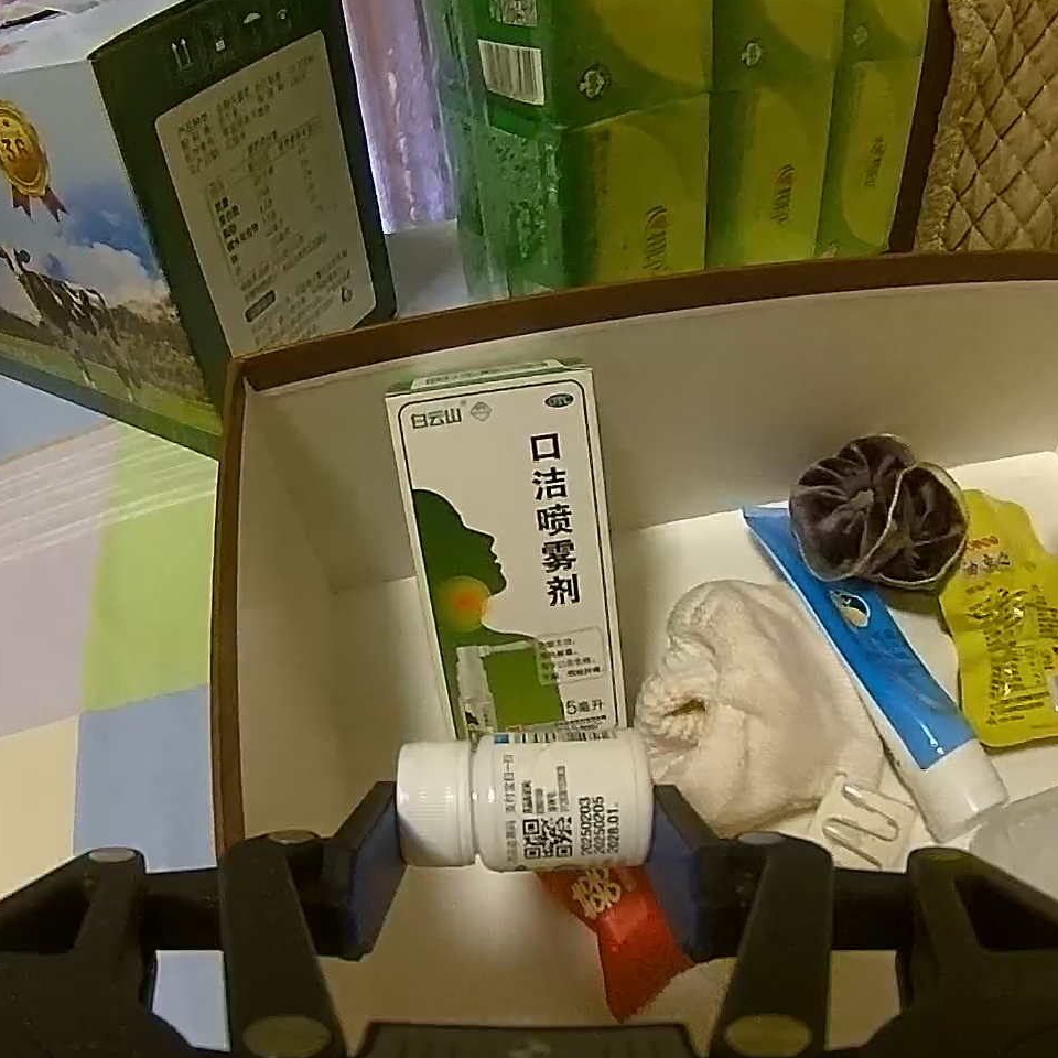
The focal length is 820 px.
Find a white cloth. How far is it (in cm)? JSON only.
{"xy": [748, 712], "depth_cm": 21.5}
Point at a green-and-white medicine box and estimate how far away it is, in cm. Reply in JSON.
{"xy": [497, 453], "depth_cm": 21.7}
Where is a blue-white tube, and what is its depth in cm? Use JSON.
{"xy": [945, 767], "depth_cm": 23.1}
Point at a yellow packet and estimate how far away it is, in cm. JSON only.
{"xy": [1030, 677], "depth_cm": 25.9}
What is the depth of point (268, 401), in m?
0.229
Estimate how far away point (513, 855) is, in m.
0.142
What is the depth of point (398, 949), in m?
0.235
